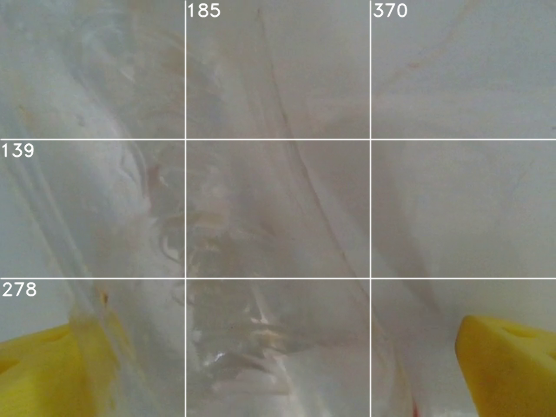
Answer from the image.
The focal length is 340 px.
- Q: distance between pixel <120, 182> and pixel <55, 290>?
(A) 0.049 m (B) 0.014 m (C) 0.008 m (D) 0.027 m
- A
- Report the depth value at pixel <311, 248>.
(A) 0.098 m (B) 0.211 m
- A
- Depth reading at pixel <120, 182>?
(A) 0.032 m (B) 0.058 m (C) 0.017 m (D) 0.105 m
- D
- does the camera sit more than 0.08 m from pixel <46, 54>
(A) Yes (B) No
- A
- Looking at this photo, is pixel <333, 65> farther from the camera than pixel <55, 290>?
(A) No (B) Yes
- A
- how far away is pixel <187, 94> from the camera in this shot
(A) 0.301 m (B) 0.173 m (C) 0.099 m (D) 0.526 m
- C
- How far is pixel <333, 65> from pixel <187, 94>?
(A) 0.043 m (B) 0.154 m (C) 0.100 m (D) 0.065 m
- A
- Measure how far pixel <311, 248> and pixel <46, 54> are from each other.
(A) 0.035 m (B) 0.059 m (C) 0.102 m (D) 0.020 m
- C
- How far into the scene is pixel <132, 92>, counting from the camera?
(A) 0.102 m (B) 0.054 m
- A
